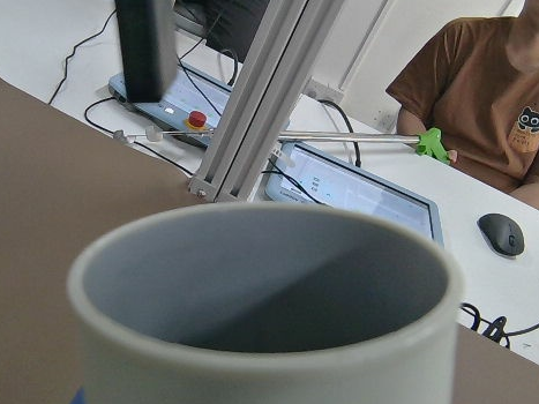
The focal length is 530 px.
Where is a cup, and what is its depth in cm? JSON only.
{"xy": [261, 326], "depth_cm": 15.8}
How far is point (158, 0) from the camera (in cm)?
19.0
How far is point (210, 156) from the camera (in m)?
0.571
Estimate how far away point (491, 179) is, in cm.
143.9
